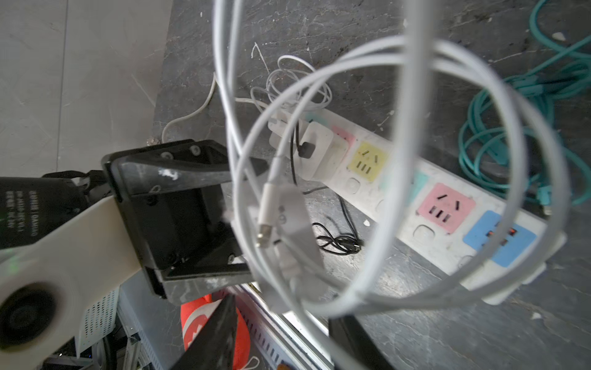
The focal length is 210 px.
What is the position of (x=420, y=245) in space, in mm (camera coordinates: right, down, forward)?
(140, 57, 209)

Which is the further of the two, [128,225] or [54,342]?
[128,225]

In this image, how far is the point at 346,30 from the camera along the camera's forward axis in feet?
0.912

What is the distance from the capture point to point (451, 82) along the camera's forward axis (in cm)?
21.7

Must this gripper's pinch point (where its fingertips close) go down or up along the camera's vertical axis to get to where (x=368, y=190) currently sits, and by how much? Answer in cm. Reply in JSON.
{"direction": "up", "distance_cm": 4.4}

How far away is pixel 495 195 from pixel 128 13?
820 mm

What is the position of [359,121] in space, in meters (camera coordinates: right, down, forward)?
(0.100, -0.077, 0.271)

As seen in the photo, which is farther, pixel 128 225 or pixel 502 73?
pixel 502 73

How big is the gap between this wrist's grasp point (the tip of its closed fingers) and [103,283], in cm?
10.5

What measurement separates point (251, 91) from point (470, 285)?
38.7cm

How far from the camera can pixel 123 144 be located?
2.151ft

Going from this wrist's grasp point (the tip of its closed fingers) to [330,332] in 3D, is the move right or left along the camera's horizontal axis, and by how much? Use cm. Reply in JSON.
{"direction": "right", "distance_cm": 2.2}

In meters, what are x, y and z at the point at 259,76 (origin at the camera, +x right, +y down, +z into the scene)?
(-0.042, -0.181, 0.368)

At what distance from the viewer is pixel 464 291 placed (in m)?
0.205

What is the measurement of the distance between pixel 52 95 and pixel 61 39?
0.124 m

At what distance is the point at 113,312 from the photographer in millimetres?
774

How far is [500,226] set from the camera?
17.3cm

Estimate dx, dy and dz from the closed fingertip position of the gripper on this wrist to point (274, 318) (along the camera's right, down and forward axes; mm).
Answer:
(-14, 162, 258)

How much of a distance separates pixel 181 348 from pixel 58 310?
1.871 feet

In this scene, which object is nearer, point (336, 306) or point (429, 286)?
point (336, 306)

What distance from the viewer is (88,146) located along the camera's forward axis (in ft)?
1.946

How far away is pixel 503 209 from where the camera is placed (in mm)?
176

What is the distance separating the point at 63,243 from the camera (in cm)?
10.2

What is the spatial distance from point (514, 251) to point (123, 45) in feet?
2.766

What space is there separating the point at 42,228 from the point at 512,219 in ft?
1.194

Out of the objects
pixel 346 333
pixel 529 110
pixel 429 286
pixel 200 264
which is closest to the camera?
pixel 346 333

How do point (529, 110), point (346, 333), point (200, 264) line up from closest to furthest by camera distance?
point (346, 333) < point (200, 264) < point (529, 110)
